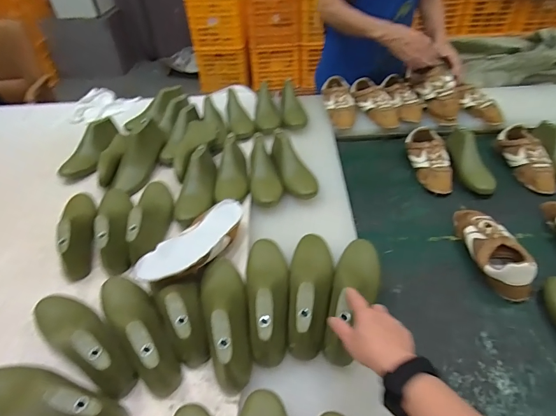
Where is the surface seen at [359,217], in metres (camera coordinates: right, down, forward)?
(0.197, 0.022, 0.863)

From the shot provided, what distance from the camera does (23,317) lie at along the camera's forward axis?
0.651 m

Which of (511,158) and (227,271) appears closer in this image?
(227,271)

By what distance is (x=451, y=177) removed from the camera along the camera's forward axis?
0.926m

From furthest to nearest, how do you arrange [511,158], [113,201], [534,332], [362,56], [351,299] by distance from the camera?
[362,56] → [511,158] → [113,201] → [534,332] → [351,299]

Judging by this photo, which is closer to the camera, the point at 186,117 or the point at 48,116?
the point at 186,117

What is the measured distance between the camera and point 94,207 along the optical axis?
87.0 cm

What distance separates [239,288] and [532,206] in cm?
75.4

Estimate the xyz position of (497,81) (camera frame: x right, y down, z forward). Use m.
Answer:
(0.772, -0.446, 1.257)

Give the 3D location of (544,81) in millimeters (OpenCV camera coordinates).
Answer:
(967, -458, 1296)

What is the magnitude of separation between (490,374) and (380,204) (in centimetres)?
42.2

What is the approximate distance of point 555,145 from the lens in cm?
96.0

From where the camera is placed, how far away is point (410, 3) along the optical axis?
3.979 ft

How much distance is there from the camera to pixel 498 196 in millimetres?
926

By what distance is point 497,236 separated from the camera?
725mm

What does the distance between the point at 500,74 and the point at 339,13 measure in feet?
2.039

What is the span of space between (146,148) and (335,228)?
54.3 cm

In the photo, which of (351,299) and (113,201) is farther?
(113,201)

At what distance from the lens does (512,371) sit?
1.936 feet

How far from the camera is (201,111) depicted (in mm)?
1138

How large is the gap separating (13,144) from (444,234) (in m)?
1.181

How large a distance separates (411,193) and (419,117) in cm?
30.6

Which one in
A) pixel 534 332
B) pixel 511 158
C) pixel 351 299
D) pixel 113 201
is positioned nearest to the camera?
pixel 351 299
